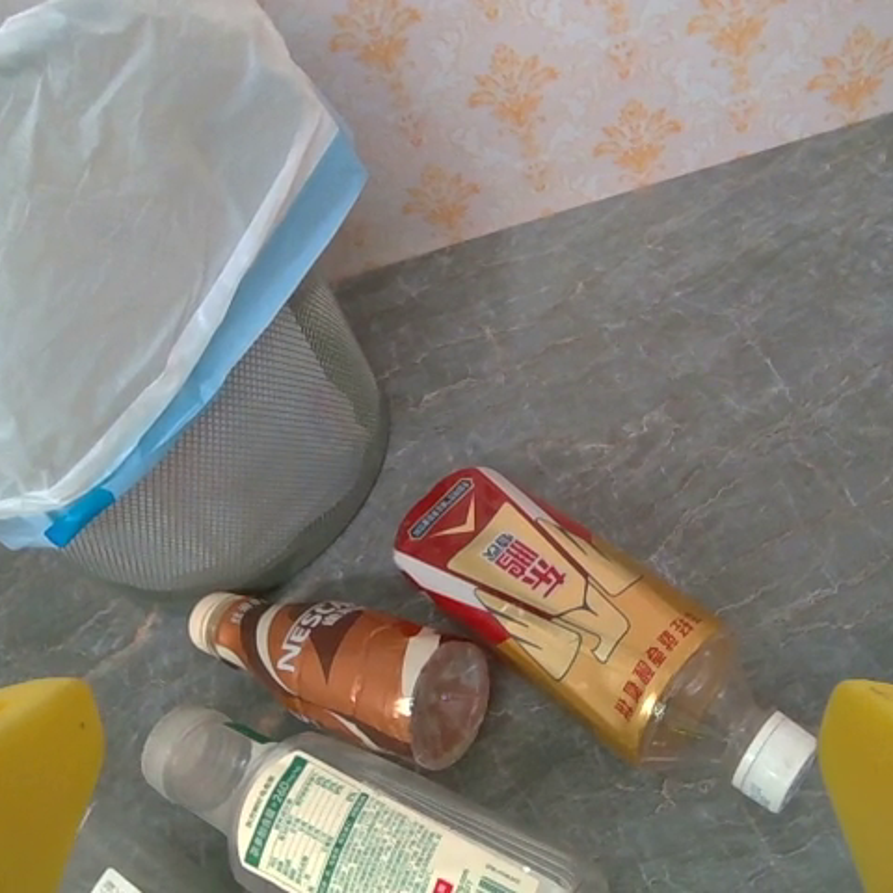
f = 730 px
So in this frame, is the white-green bottle @ x=359, y=839 off to the right or the left of the gripper?
=> Left.
Which way across the photo must the red-and-gold bottle @ x=581, y=616 be dragged so that it reaches the brown bottle @ x=343, y=666? Answer right or left.
=> Left.
Would a 20 cm advance along the gripper axis leave the fingertips short of the level of the brown bottle @ x=343, y=666? (yes/no)
=> No.
Does forward motion of 4.1 cm put the gripper's fingertips on the far side of the point level with the white-green bottle @ x=359, y=839? (yes/no)
=> No.
Would advancing the gripper 6 cm along its pointing direction leave the fingertips short of the point level with the red-and-gold bottle @ x=581, y=616? (yes/no)
=> Yes.
